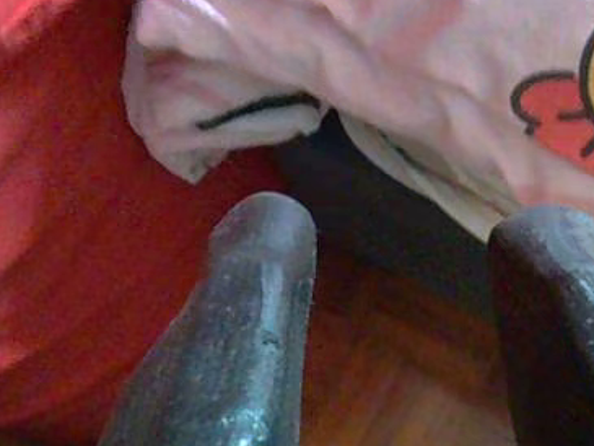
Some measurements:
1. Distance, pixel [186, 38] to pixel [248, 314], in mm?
273 mm.
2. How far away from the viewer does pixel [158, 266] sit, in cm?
50.4 cm.
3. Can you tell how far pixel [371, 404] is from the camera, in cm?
62.4 cm.
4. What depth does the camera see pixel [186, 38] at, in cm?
31.8 cm.
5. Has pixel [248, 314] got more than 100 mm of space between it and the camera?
No.
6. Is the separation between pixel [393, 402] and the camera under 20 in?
No.
